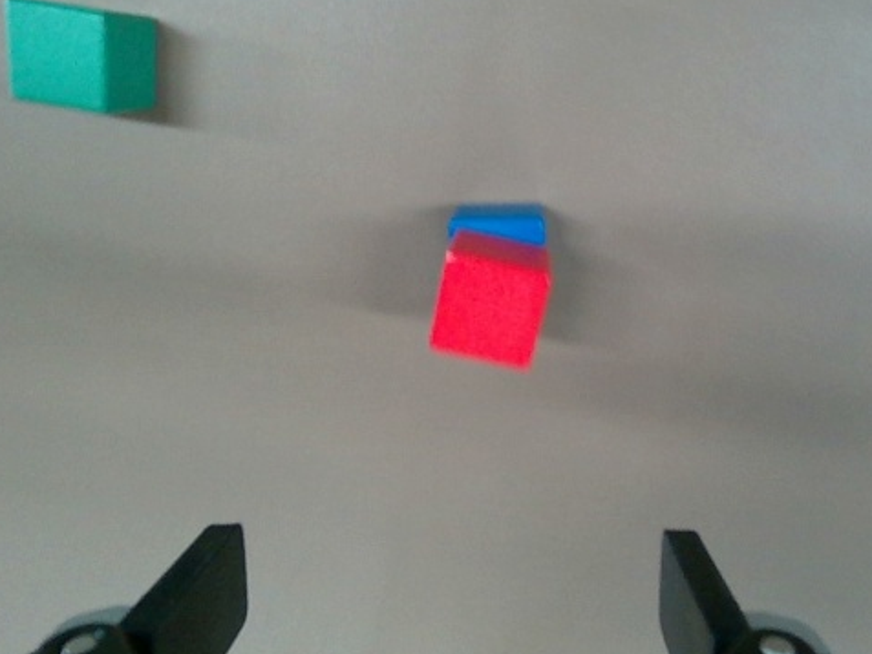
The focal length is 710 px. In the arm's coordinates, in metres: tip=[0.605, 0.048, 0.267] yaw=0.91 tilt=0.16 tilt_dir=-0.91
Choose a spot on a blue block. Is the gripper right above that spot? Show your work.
Blue block: at (505, 221)
Where the gripper would land: (495, 318)
Offset right in the image ≈ 0.004 m
Offset up in the image ≈ 0.036 m
Image right, in the arm's axes = (cos(yaw), sin(yaw)) = (cos(0.91), sin(0.91)) = (0.614, 0.790)
Image up, in the arm's axes = (-sin(yaw), cos(yaw)) = (-0.790, 0.614)
Move = offset right × image right + offset up × image up = 0.004 × (0.614, 0.790) + 0.036 × (-0.790, 0.614) = (-0.026, 0.025) m
Goal = tip + move = (0.605, 0.048) + (-0.026, 0.025) = (0.579, 0.073) m
Length of the move = √((-0.026)² + 0.025²) = 0.036 m
Lined up (within 0.02 m)? 0.036 ≥ 0.02, so no
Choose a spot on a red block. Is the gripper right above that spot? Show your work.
Red block: at (496, 278)
Where the gripper would land: (495, 318)
Offset right in the image ≈ 0.001 m
Offset up in the image ≈ 0.020 m
Image right, in the arm's axes = (cos(yaw), sin(yaw)) = (cos(0.91), sin(0.91)) = (0.614, 0.790)
Image up, in the arm's axes = (-sin(yaw), cos(yaw)) = (-0.790, 0.614)
Move = offset right × image right + offset up × image up = 0.001 × (0.614, 0.790) + 0.020 × (-0.790, 0.614) = (-0.015, 0.013) m
Goal = tip + move = (0.605, 0.048) + (-0.015, 0.013) = (0.590, 0.061) m
Length of the move = √((-0.015)² + 0.013²) = 0.01985 m
Lined up (within 0.02 m)? 0.01985 < 0.02, so yes
